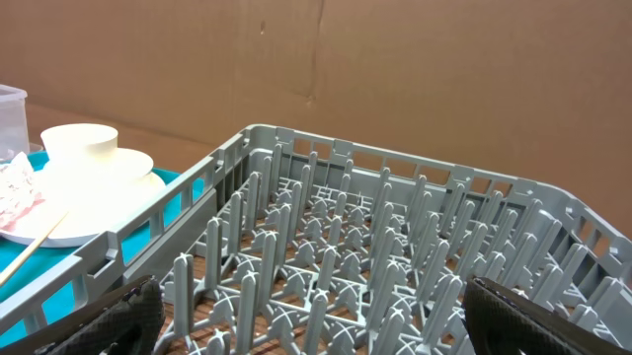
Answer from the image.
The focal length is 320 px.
The spot at (x=588, y=234) lies at roughly 15.3 inches from the camera.
From the lens, the spot at (x=291, y=198) is about 16.5 inches away.
Between the spot at (x=389, y=19) and the spot at (x=226, y=74), the one closer to the camera is the spot at (x=389, y=19).
The estimated depth of the spot at (x=397, y=241) from the camera is 16.0 inches.
Measured in 3D, the distance from the spot at (x=282, y=66) to the spot at (x=452, y=43) is 11.1 inches.
Along the camera's viewing axis, the spot at (x=282, y=66) is 22.5 inches out.
